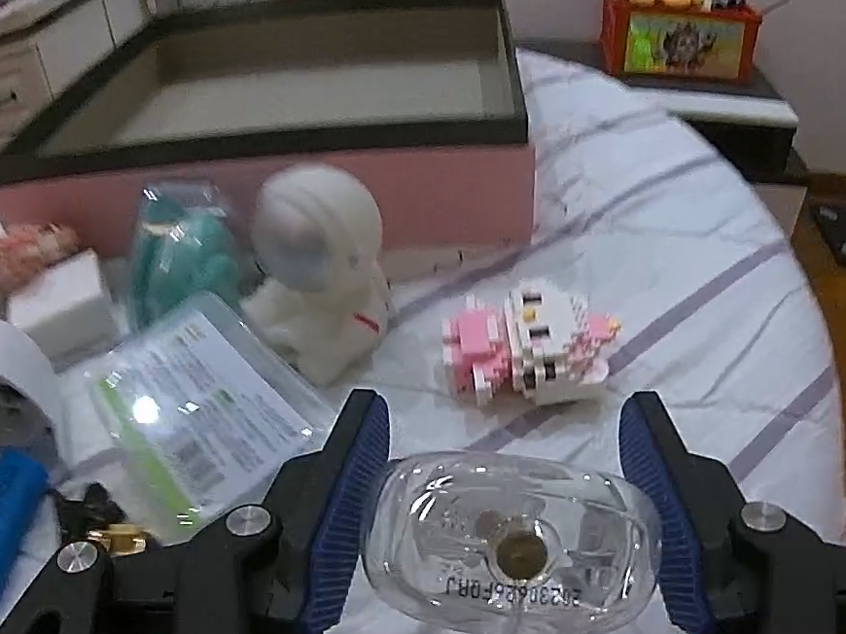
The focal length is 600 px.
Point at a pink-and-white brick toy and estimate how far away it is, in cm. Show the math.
Pixel: (541, 343)
Edges: (443, 342), (611, 342)
Size in the image = 611 - 443 = 168 px
Actual size ≈ 5.6 cm
Distance = focal length * actual size / size in the image = 600 * 5.6 / 168 = 20.0 cm
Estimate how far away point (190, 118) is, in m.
0.365
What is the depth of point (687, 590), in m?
0.072
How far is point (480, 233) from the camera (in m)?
0.260
